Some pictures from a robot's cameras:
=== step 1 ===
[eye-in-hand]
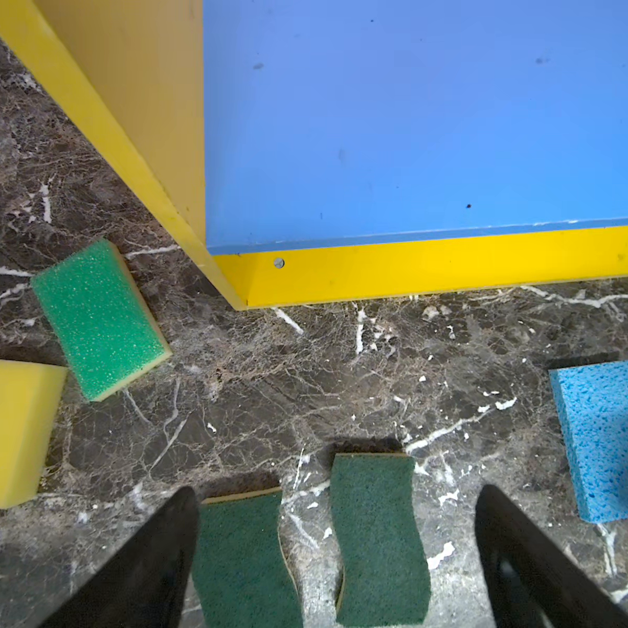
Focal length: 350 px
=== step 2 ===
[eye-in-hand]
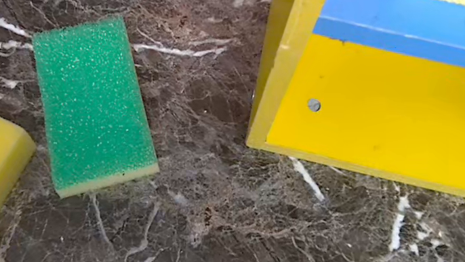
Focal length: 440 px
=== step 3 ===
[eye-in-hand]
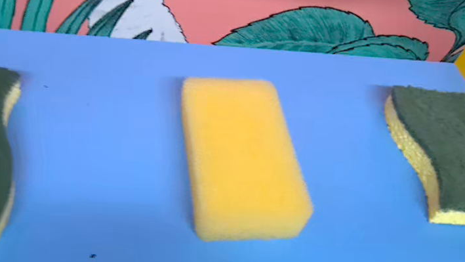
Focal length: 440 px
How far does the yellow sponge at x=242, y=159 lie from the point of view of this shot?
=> 286 millimeters.
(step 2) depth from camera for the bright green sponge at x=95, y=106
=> 307 millimeters.
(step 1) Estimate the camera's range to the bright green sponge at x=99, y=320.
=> 299 millimeters.
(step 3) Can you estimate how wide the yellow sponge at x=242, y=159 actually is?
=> 72 millimeters.
